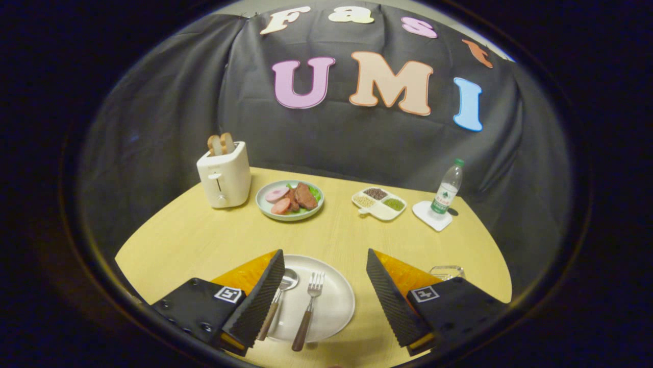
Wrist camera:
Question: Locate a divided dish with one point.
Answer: x=379, y=203

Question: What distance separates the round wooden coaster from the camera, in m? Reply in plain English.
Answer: I don't see a round wooden coaster.

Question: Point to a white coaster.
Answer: x=432, y=215

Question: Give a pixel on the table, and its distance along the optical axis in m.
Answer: x=204, y=240, 0.335 m

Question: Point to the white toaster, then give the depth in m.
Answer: x=224, y=176, 0.403 m

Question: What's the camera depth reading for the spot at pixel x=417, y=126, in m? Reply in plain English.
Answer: Judging by eye, the spot at pixel x=417, y=126 is 0.586 m from the camera.

